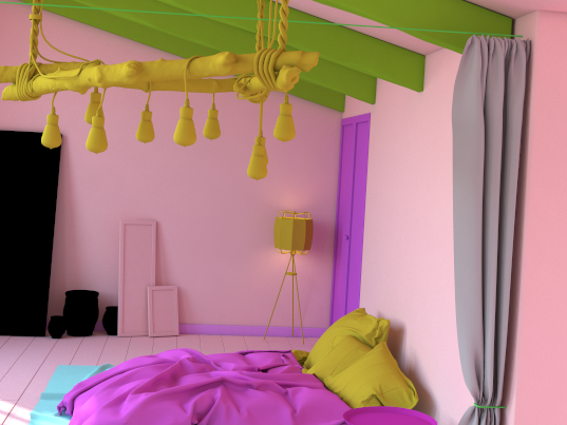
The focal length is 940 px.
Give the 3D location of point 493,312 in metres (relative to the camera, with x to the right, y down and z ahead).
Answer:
(1.14, 0.54, 5.04)

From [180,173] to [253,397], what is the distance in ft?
15.2

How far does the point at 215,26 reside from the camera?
8858mm

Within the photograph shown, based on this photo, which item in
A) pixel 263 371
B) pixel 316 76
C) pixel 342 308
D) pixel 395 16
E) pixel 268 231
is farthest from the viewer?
pixel 268 231

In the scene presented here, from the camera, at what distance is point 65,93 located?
10.6 metres

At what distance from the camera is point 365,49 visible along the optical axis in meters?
7.19

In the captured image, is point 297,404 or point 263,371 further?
point 263,371

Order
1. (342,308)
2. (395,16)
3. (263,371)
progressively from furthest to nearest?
(342,308)
(263,371)
(395,16)

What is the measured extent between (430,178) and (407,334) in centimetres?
132

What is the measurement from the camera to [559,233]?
5.02 meters

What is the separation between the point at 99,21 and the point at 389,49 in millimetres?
4392

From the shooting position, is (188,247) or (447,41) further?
(188,247)

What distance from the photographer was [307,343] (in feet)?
35.0

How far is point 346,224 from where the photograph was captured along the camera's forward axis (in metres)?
10.4

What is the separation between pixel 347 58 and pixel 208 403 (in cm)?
277

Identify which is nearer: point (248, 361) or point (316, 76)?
point (248, 361)

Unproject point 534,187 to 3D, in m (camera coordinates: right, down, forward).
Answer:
(1.35, -0.14, 4.99)

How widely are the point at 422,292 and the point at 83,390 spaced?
2.68 m

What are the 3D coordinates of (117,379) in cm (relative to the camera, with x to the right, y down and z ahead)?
(-122, 123, 707)

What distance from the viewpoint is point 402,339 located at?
7.55 m

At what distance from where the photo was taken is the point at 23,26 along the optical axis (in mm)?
10477

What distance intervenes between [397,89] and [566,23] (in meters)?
3.24

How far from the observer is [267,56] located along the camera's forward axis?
402 centimetres
